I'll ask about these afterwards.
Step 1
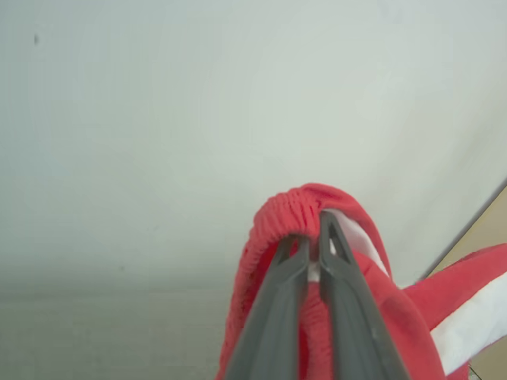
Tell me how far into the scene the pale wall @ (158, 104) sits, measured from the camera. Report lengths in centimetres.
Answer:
39.5 cm
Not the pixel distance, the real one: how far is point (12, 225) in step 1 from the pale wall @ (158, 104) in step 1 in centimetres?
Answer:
24.6 cm
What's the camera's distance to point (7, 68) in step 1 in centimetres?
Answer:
32.2 cm
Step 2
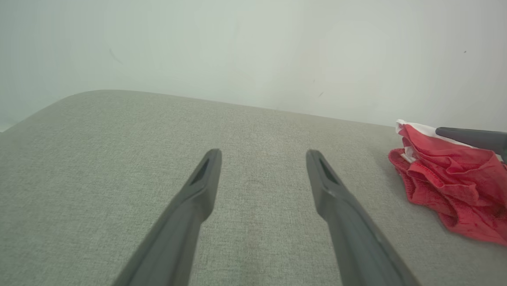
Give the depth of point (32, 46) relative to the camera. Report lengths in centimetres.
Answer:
52.7 cm
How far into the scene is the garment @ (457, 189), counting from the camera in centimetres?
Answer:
21.3 cm
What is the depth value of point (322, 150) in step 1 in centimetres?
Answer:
54.3 cm
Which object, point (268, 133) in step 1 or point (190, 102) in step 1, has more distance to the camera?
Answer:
point (268, 133) in step 1
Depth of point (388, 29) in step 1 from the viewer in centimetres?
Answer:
45.4 cm
